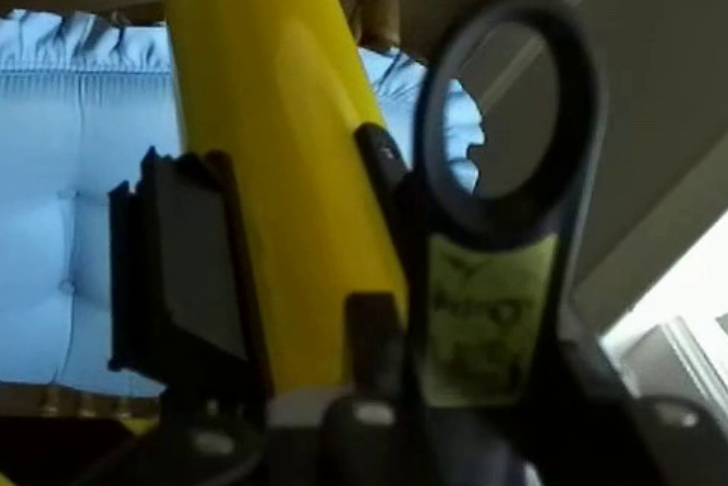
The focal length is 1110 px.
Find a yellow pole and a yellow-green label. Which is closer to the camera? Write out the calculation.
Yellow pole: at (274, 94), depth ≈ 30.2 cm
Yellow-green label: at (482, 283), depth ≈ 14.4 cm
Compare the depths: 14.4 < 30.2
Closer to the camera: yellow-green label
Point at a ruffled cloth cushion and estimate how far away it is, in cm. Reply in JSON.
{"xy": [11, 109], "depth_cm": 81.4}
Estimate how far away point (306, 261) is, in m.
0.245
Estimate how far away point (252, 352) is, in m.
0.231
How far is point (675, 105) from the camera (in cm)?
105.9
